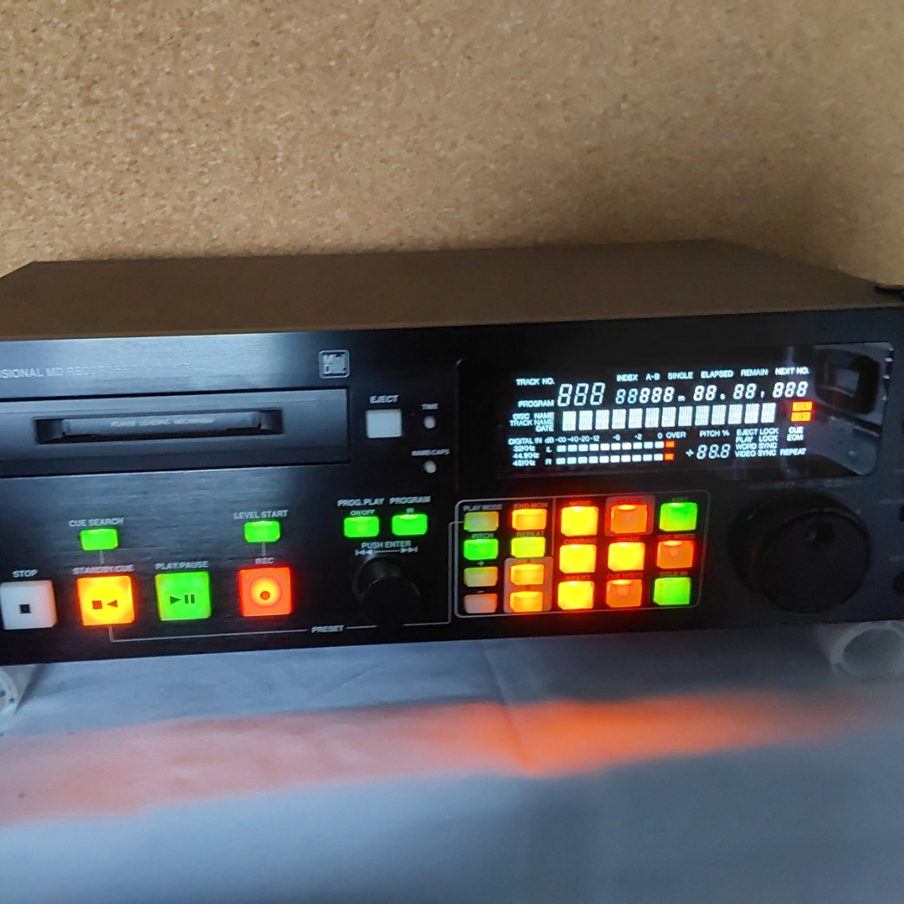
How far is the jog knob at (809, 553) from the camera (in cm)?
38.7
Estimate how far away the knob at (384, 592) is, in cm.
38.5
